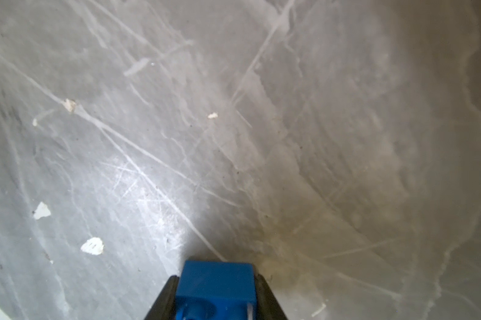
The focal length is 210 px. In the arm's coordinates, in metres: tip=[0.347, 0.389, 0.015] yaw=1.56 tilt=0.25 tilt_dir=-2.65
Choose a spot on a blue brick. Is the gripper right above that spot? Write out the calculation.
Blue brick: pixel (216, 289)
Going straight down, the gripper lands at: (212, 286)
Error right in the image ~ 0.003 m
Error up in the image ~ 0.010 m
Image right, in the arm's axes = (cos(yaw), sin(yaw)) = (cos(1.56), sin(1.56)) = (0.011, 1.000)
Image up, in the arm's axes = (-sin(yaw), cos(yaw)) = (-1.000, 0.011)
Move = error right * image right + error up * image up = 0.003 * (0.011, 1.000) + 0.010 * (-1.000, 0.011) = (-0.010, 0.003) m
Goal = tip + move = (0.347, 0.389) + (-0.010, 0.003) = (0.337, 0.392) m
Distance to move = sqrt((-0.010)**2 + 0.003**2) = 0.010 m
Lined up (within 0.02 m)? 0.010 < 0.02, so yes
